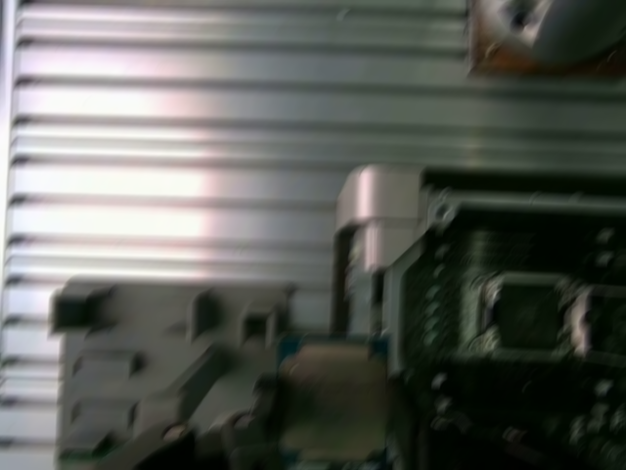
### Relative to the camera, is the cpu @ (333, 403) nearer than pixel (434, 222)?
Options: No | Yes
Yes

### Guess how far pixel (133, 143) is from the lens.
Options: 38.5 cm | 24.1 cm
38.5 cm

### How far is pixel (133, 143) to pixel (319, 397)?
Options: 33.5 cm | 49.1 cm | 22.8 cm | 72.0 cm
33.5 cm

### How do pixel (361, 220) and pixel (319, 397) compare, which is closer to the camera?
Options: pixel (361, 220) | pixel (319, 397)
pixel (319, 397)

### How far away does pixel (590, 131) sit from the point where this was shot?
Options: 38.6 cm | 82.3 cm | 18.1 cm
38.6 cm

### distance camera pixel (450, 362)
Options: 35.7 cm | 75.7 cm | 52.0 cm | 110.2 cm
35.7 cm

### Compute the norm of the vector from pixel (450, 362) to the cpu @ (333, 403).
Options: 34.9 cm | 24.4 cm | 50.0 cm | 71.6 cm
24.4 cm

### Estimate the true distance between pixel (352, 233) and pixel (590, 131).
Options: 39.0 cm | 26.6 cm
26.6 cm

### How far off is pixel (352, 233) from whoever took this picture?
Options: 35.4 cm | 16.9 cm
35.4 cm

